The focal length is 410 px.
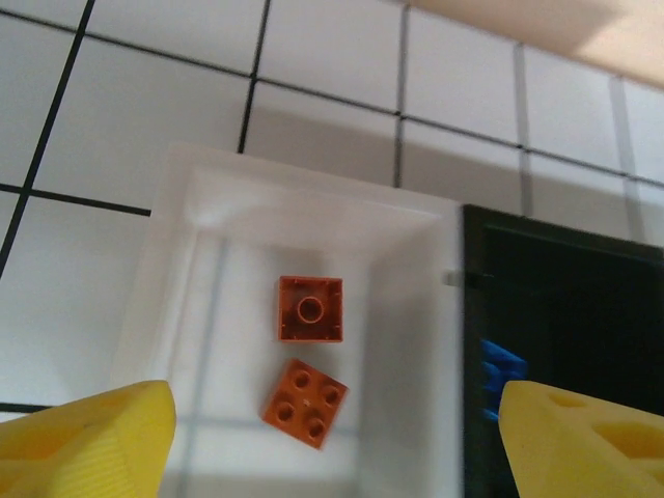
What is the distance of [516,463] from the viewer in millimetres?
89

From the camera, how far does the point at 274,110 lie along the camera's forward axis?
254mm

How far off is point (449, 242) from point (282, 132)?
0.434ft

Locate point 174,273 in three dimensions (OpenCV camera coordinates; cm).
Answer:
(-5.6, 0.8, 14.7)

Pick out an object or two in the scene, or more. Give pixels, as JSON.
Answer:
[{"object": "white bin", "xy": [176, 291]}]

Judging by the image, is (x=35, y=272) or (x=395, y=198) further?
(x=35, y=272)

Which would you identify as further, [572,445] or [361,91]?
[361,91]

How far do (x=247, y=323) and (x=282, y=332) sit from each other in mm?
23

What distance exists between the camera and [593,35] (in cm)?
32.9

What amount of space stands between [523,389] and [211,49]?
0.837 ft

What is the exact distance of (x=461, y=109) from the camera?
11.62 inches

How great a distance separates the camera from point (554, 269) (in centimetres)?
21.3

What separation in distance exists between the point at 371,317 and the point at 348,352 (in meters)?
0.02

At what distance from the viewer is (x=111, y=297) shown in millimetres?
201

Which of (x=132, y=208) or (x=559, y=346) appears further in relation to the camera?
(x=559, y=346)

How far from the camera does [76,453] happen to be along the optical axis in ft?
0.20

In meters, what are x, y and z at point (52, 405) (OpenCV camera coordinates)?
(-0.125, 0.069, 0.183)

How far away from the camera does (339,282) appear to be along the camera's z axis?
0.21 meters
